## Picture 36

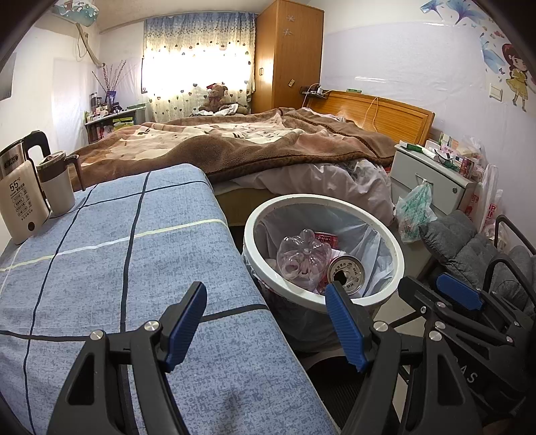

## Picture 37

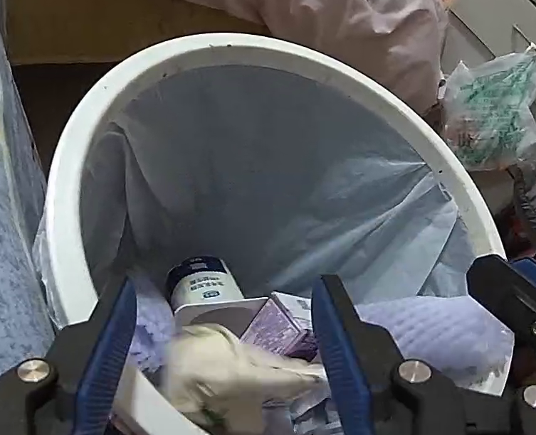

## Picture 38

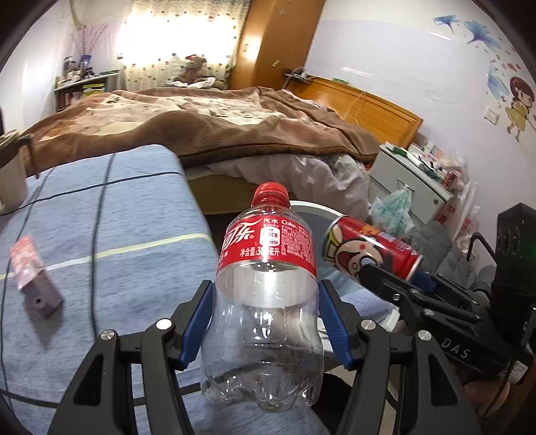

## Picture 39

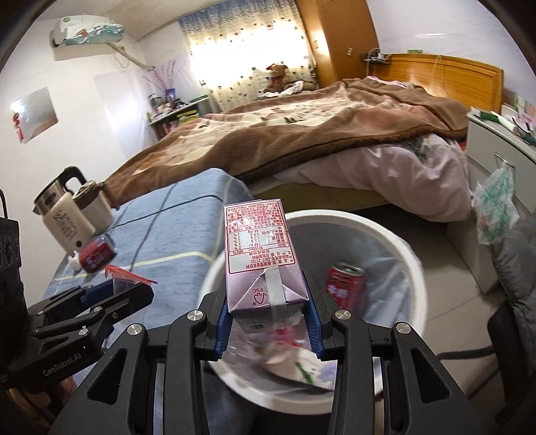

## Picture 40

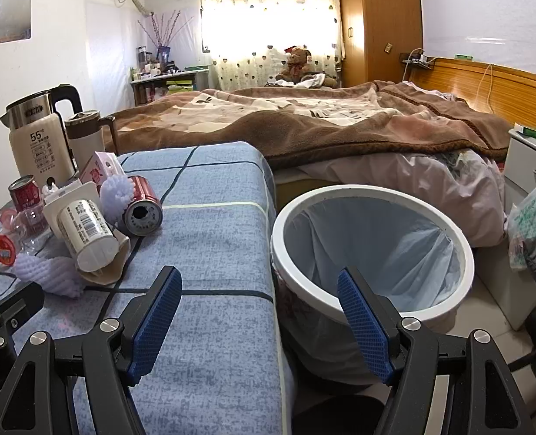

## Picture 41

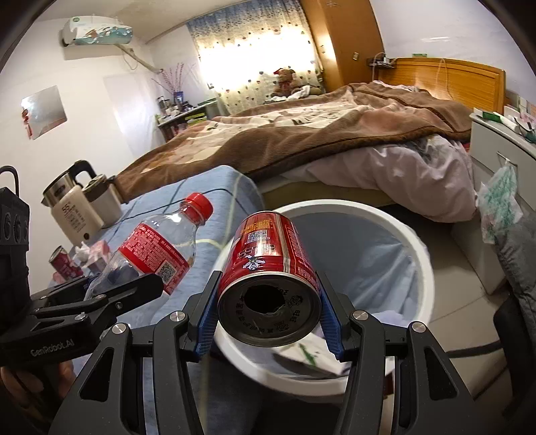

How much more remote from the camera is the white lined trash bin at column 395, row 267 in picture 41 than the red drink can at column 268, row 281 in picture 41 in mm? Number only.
128
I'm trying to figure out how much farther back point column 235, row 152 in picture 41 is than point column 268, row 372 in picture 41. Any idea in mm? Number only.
504
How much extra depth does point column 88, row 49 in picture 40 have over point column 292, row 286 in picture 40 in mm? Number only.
1214
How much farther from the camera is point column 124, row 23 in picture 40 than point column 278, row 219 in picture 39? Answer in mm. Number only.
1709
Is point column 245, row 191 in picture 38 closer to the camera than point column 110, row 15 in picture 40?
yes
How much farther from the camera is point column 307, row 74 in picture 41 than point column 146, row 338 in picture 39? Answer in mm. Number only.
1978
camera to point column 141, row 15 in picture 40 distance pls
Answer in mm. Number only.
2071
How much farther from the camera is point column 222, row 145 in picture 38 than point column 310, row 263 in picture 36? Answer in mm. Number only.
338
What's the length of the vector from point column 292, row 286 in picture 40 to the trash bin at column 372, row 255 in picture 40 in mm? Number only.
210
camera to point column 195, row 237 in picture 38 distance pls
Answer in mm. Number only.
229
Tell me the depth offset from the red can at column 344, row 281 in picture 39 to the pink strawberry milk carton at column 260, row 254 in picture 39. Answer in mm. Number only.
-135
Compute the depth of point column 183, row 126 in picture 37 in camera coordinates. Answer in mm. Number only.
241
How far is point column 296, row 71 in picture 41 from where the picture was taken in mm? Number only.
2056
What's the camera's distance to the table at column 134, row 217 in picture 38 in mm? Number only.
223
